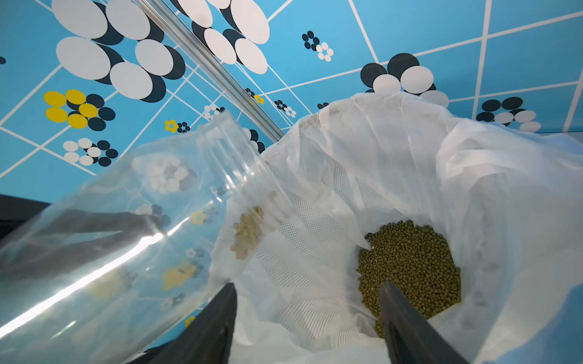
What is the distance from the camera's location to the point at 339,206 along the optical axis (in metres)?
0.322

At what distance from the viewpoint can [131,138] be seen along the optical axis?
481 mm

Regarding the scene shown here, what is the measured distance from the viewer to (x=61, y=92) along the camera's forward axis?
1.318 ft

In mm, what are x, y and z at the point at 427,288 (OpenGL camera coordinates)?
(179, -148, -293)

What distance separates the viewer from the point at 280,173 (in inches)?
10.33

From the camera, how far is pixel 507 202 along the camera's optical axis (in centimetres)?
10.3

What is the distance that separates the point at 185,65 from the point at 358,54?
1.470 ft

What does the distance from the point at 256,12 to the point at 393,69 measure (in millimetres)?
288

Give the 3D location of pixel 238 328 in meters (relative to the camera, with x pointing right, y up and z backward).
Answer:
(-0.055, -0.119, -0.172)

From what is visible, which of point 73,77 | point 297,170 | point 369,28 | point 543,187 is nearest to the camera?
point 543,187

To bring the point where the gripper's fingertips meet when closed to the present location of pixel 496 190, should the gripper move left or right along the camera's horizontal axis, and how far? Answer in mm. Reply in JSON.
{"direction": "right", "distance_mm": 100}

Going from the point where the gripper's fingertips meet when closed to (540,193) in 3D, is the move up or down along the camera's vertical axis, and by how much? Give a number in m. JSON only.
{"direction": "up", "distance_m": 0.043}

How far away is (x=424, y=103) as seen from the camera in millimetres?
162

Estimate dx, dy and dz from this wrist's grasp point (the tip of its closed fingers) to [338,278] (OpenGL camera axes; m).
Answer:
(0.060, -0.108, -0.250)

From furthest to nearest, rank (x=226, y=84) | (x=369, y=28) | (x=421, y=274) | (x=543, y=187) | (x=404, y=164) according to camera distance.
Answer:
(x=226, y=84) > (x=369, y=28) > (x=421, y=274) > (x=404, y=164) > (x=543, y=187)

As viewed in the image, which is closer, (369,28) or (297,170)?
(297,170)

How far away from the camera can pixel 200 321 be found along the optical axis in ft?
0.226

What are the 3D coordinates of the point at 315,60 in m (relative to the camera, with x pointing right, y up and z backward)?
(0.027, 0.234, -0.434)

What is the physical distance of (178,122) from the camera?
0.541 m

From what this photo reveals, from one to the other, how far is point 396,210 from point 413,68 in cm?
23.9

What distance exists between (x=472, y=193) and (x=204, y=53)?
2.114 ft

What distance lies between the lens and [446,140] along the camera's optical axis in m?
0.131

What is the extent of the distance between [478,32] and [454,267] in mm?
308

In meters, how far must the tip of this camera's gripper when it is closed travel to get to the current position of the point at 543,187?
0.128

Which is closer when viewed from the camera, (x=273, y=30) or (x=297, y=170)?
(x=297, y=170)

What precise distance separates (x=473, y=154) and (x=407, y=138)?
7.7 centimetres

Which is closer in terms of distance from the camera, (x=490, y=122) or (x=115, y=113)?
(x=490, y=122)
